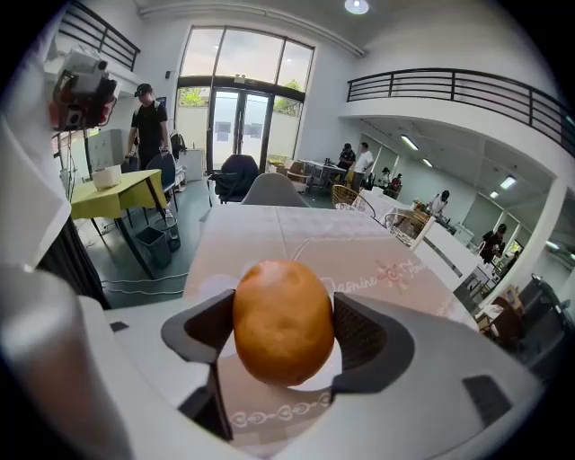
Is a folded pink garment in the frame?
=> Nope.
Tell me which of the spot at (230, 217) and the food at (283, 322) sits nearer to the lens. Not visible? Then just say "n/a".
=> The food at (283, 322).
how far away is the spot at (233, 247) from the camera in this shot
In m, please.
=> 0.29 meters.
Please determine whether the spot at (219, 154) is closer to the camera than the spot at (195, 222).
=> Nope.
